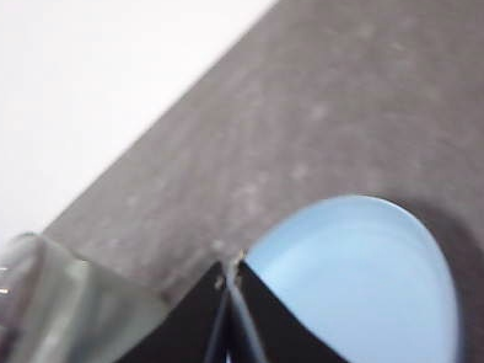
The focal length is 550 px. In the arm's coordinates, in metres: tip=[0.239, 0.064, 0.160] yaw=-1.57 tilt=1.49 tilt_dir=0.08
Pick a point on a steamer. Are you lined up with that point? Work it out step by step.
Steamer: at (36, 324)
Where the gripper would land, going straight down: below the picture
Error right in the picture ≈ -0.182 m
Error up in the picture ≈ 0.138 m
Picture right, in the arm's axes = (cos(yaw), sin(yaw)) = (cos(-1.57), sin(-1.57)) = (0.001, -1.000)
Picture up, in the arm's axes = (-sin(yaw), cos(yaw)) = (1.000, 0.001)
Move = error right × picture right + error up × picture up = -0.182 × (0.001, -1.000) + 0.138 × (1.000, 0.001) = (0.138, 0.182) m
New position = tip + move = (0.239, 0.064) + (0.138, 0.182) = (0.377, 0.246) m
Length of the move = √(0.138² + 0.182²) = 0.228 m
Lined up (within 0.02 m)? 0.228 ≥ 0.02, so no
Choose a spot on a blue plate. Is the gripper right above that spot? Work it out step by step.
Blue plate: at (367, 288)
Where the gripper would land, going straight down: below the picture
Error right in the picture ≈ -0.031 m
Error up in the picture ≈ 0.139 m
Picture right, in the arm's axes = (cos(yaw), sin(yaw)) = (cos(-1.57), sin(-1.57)) = (0.001, -1.000)
Picture up, in the arm's axes = (-sin(yaw), cos(yaw)) = (1.000, 0.001)
Move = error right × picture right + error up × picture up = -0.031 × (0.001, -1.000) + 0.139 × (1.000, 0.001) = (0.139, 0.031) m
New position = tip + move = (0.239, 0.064) + (0.139, 0.031) = (0.378, 0.095) m
Length of the move = √(0.139² + 0.031²) = 0.142 m
Lined up (within 0.02 m)? 0.142 ≥ 0.02, so no
